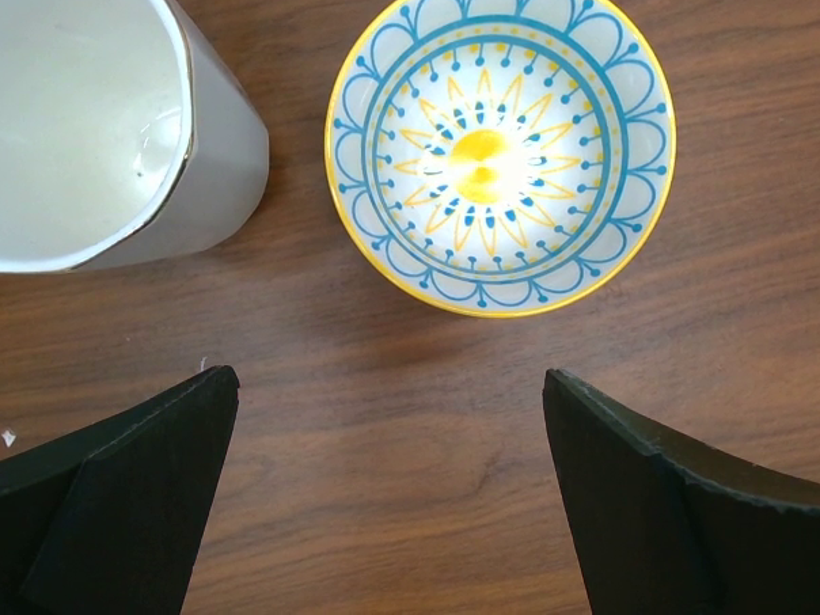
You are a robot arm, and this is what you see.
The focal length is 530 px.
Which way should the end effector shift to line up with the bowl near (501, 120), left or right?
Right.
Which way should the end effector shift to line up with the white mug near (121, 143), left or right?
Left.
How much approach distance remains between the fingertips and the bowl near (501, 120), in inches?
Something like 4.8 in.
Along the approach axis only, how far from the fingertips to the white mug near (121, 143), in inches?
About 4.3 in, forward only.
